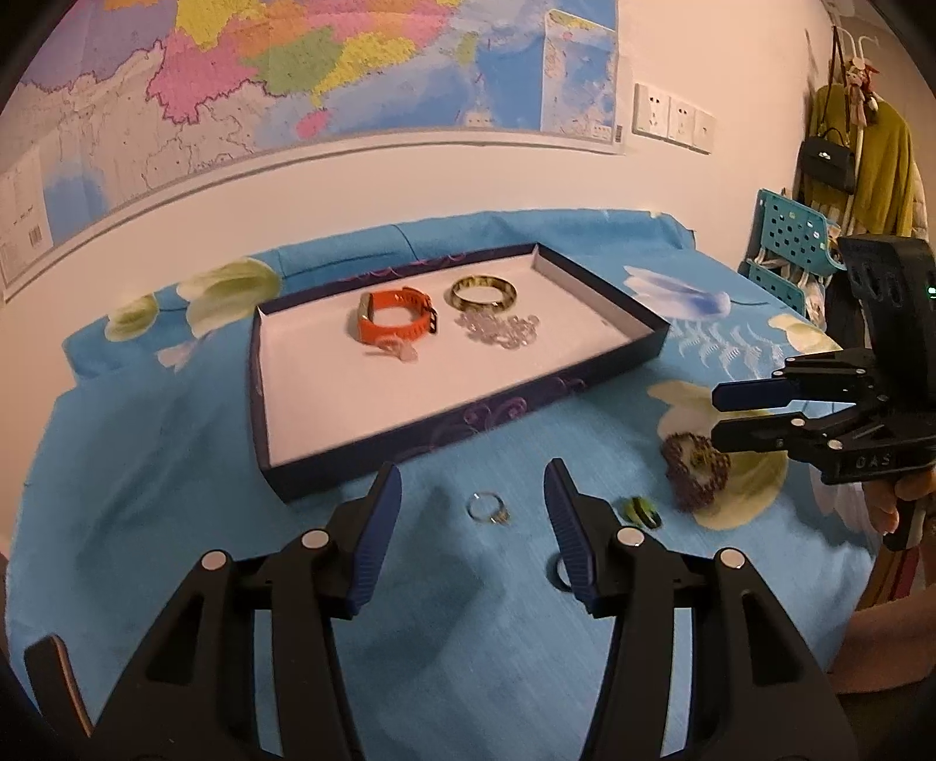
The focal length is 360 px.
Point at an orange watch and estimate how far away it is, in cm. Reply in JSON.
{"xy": [414, 300], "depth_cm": 30.3}
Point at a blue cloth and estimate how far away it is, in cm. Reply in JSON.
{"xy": [466, 659], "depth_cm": 11.5}
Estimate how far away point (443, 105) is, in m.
0.317
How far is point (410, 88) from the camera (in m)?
0.291
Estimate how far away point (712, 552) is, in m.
0.145
